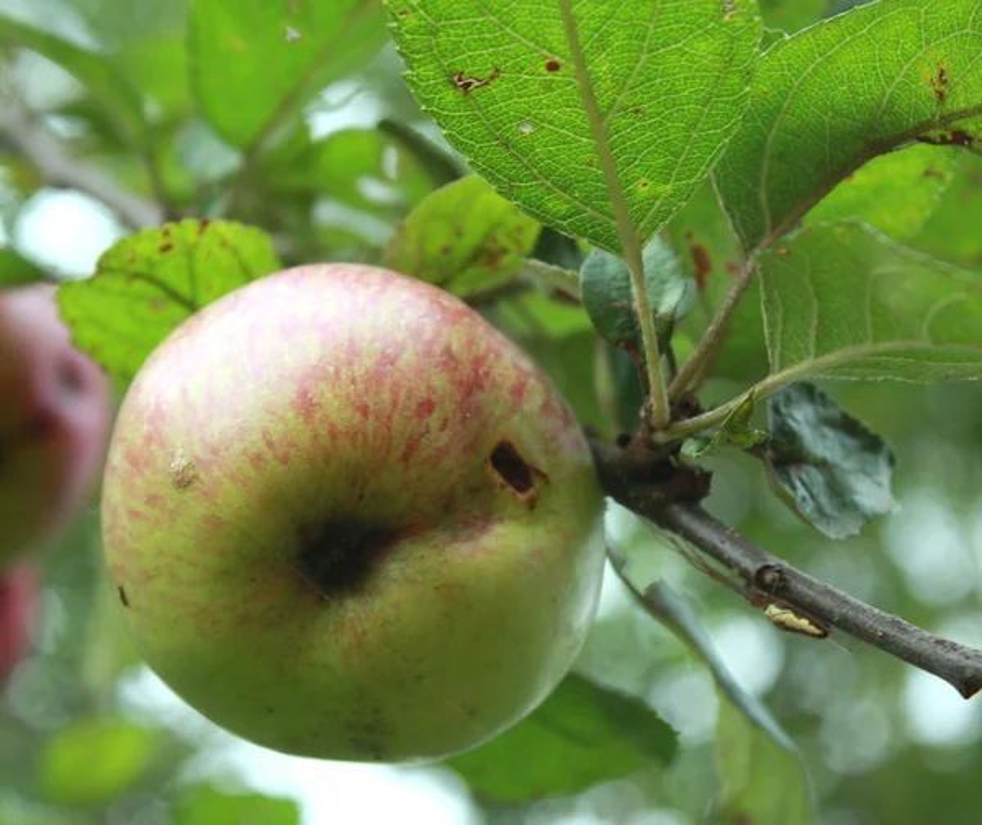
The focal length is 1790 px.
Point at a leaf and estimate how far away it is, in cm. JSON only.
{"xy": [568, 745], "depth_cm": 31.4}
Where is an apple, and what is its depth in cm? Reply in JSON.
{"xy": [354, 519], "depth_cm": 23.4}
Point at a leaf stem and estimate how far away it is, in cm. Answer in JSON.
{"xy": [712, 336], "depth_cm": 23.4}
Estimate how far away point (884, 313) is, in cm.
21.1
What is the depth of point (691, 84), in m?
0.219
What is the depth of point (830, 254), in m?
0.213
